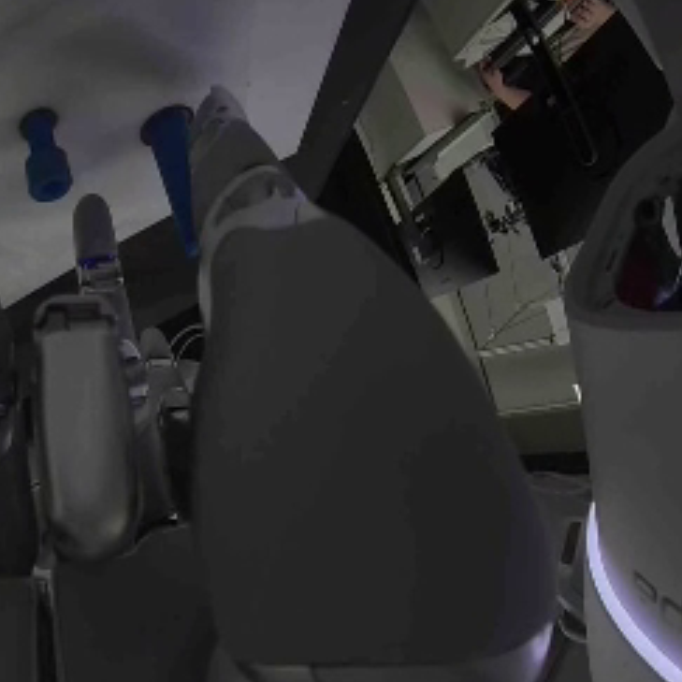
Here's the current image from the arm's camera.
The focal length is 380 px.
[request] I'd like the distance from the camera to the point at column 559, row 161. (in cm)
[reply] ~89.9 centimeters
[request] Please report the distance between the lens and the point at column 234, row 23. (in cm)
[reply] ~9.8 centimeters
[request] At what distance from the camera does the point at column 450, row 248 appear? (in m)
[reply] ~1.475 meters
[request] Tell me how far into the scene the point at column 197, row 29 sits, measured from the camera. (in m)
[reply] ~0.090 meters
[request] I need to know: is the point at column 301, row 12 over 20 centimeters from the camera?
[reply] No
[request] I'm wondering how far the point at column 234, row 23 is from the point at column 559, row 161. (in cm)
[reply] ~105.5 centimeters
